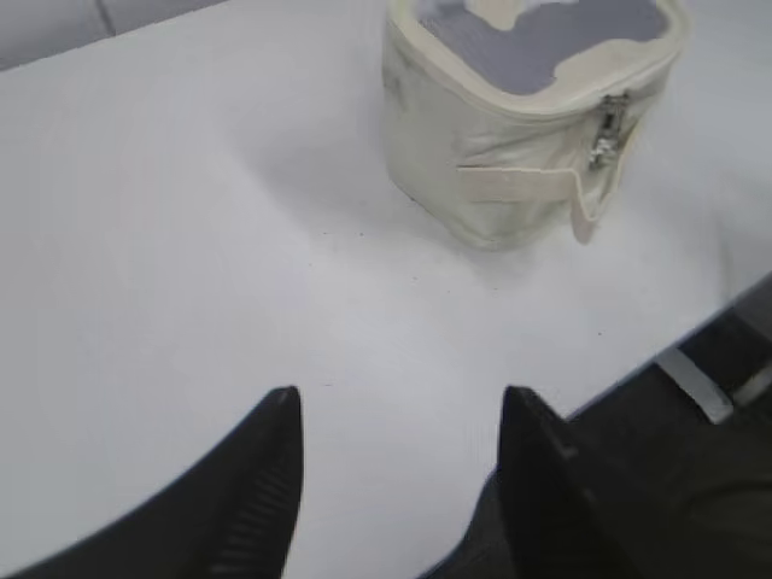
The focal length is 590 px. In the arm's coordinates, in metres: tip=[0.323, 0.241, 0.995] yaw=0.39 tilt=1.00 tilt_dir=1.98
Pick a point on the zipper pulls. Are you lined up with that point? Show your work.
Zipper pulls: at (607, 127)
Spot straight below the gripper: below the image
Gap right in the image ~ 0.130 m
Gap up in the image ~ 0.253 m
Image right, in the arm's axes = (cos(yaw), sin(yaw)) = (cos(0.39), sin(0.39)) = (0.925, 0.380)
Image up, in the arm's axes = (-sin(yaw), cos(yaw)) = (-0.380, 0.925)
Move = gap right * image right + gap up * image up = 0.130 * (0.925, 0.380) + 0.253 * (-0.380, 0.925) = (0.024, 0.283) m
Target = tip + move = (0.323, 0.241) + (0.024, 0.283) = (0.347, 0.524) m
Length of the move = sqrt(0.024**2 + 0.283**2) = 0.284 m
Lined up (within 0.02 m)? 0.284 >= 0.02, so no
